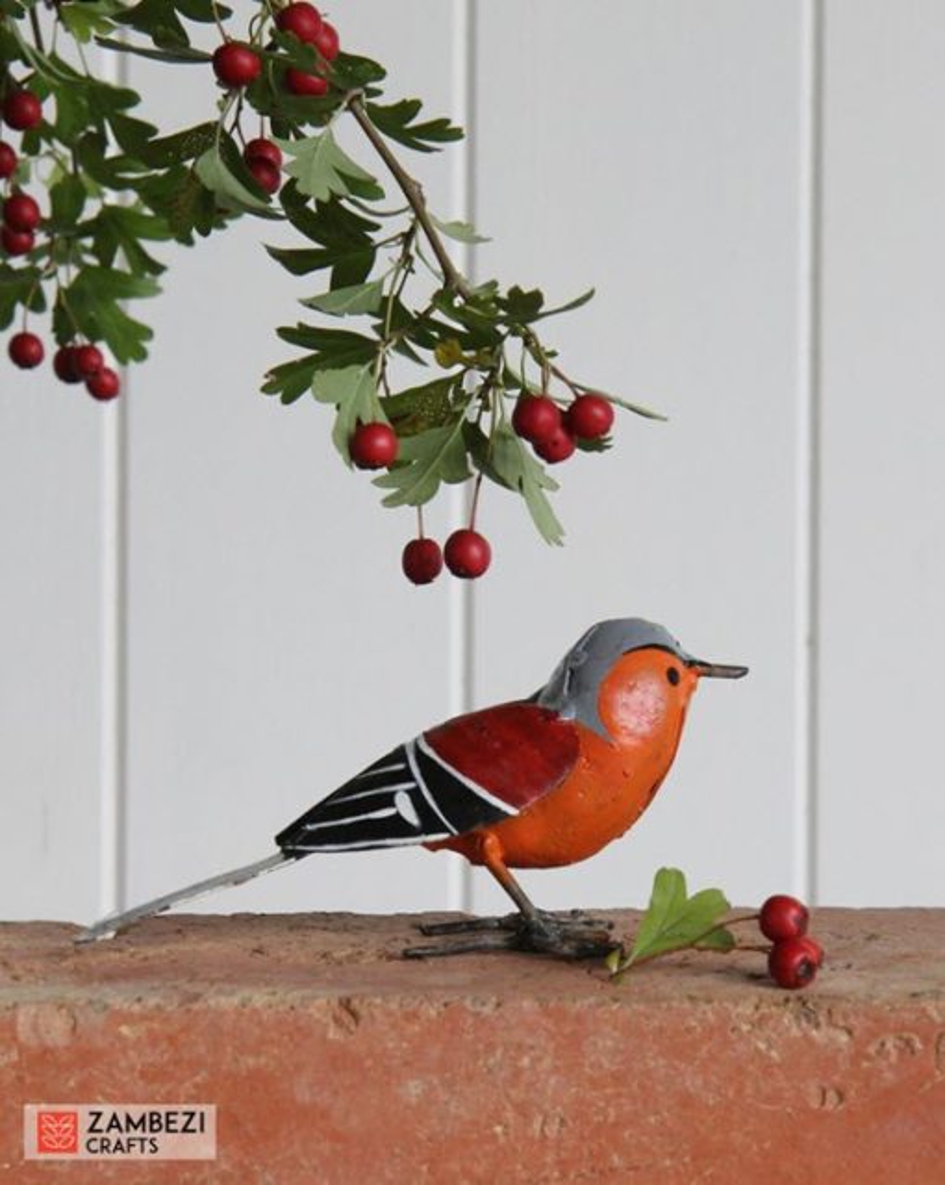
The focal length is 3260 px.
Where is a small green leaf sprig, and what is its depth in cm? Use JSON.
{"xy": [716, 931], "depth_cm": 68.6}
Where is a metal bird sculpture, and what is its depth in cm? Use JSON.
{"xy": [512, 785], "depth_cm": 69.8}
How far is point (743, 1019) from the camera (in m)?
0.66
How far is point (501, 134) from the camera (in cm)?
99.8
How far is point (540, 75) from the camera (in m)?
1.00
